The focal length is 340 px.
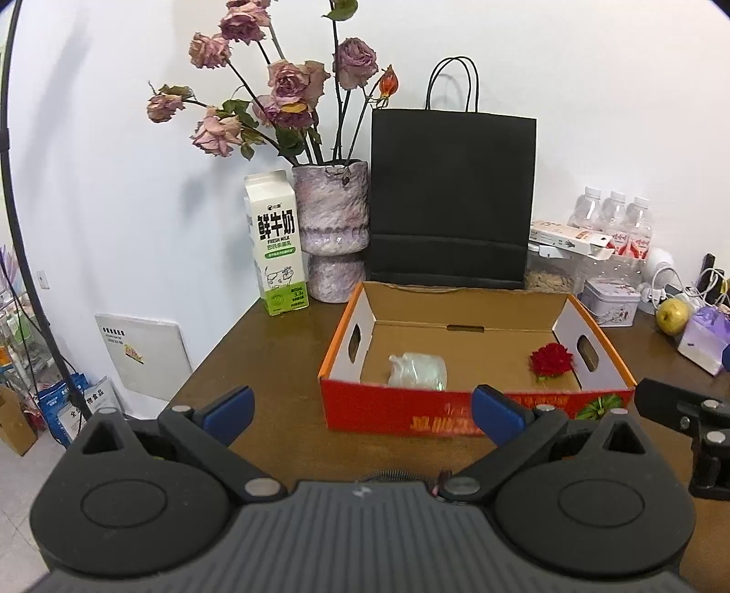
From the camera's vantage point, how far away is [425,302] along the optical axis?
510 millimetres

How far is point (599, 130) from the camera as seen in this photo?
473mm

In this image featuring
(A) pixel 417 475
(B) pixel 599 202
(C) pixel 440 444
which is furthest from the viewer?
(B) pixel 599 202

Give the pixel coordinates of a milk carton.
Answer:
(276, 244)

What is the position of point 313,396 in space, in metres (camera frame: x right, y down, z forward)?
(-0.061, 0.111, 0.398)

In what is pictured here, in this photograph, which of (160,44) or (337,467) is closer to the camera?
(337,467)

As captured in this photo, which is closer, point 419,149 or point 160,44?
point 419,149

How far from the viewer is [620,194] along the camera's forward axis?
0.491m

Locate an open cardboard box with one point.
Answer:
[449, 412]

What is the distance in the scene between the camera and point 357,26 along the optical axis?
1.556ft

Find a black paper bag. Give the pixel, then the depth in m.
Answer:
(452, 201), 0.498 m

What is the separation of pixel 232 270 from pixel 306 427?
521 mm

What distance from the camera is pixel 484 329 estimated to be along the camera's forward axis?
51.2cm

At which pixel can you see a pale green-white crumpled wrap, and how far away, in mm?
(418, 371), 342 mm

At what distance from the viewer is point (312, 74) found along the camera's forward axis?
1.195ft

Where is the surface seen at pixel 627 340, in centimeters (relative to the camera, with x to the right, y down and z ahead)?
(45.7, 6.4, 45.9)

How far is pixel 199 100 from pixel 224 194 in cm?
23.1

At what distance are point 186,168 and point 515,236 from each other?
2.278 ft

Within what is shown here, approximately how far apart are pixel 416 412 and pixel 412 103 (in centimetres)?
51.5

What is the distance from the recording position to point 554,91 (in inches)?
18.25

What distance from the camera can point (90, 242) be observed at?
2.640 ft
